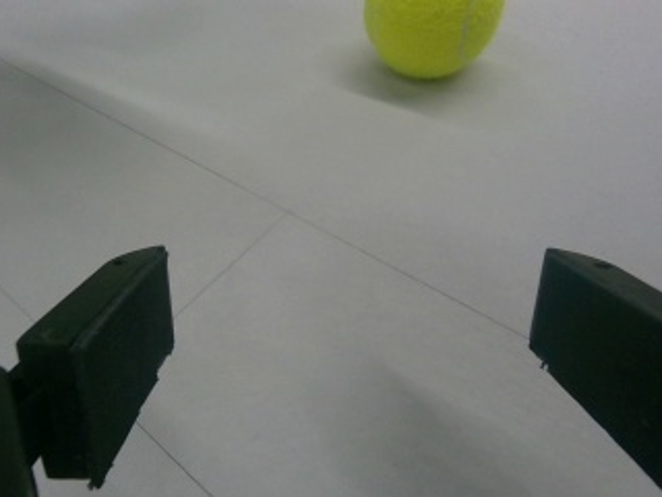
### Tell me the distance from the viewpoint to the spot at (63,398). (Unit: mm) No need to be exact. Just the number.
62

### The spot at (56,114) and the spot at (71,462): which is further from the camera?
spot at (56,114)

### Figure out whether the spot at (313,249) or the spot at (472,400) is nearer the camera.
spot at (472,400)

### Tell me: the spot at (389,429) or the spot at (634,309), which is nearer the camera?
spot at (634,309)

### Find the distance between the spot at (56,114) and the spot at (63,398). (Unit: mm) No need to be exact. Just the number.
223

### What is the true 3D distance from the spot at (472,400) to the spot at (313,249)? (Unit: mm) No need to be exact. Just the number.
76

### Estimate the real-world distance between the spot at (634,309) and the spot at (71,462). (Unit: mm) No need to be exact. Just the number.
89

